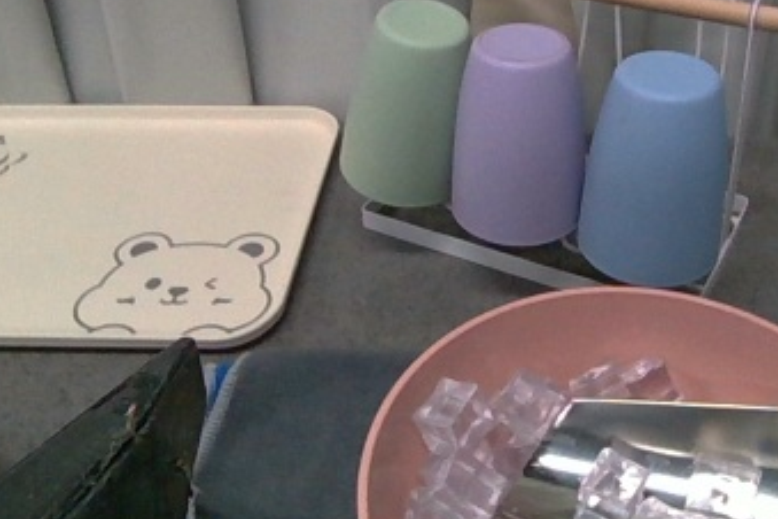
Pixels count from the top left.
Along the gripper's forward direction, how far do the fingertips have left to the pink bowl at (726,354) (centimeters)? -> 22.5
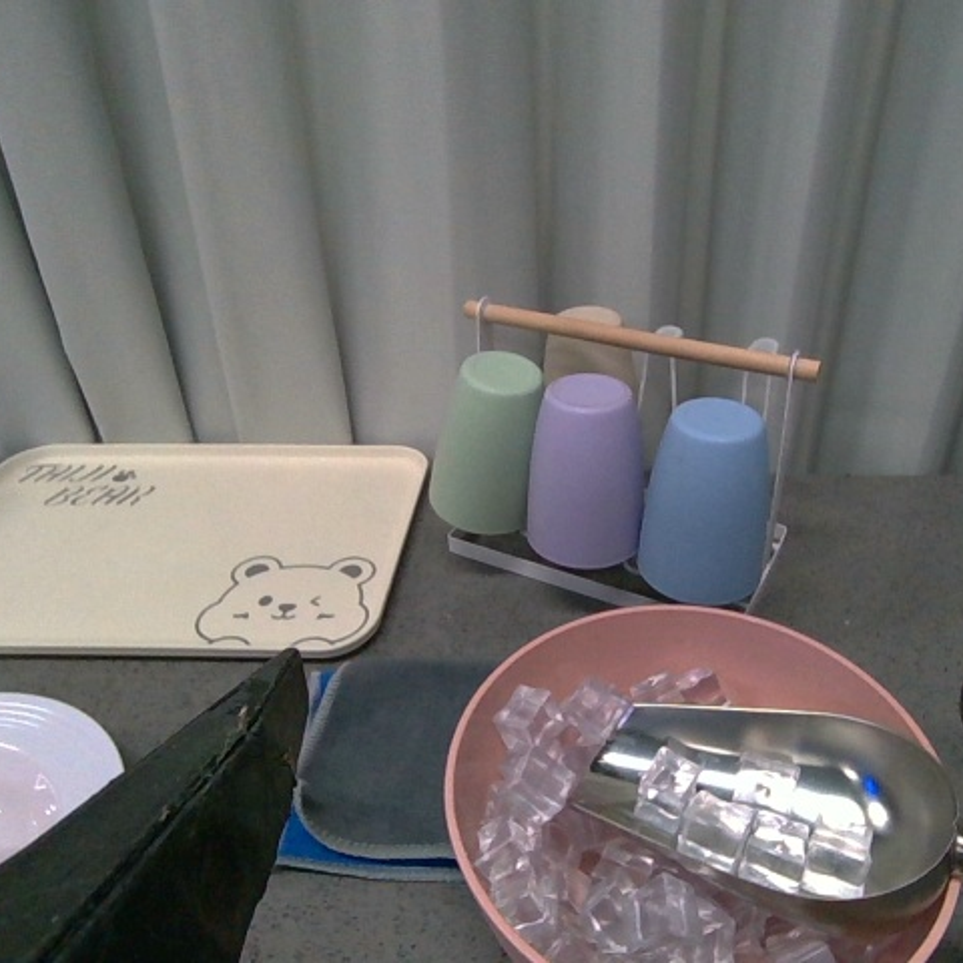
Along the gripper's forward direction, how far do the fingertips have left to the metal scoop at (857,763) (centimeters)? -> 14.3
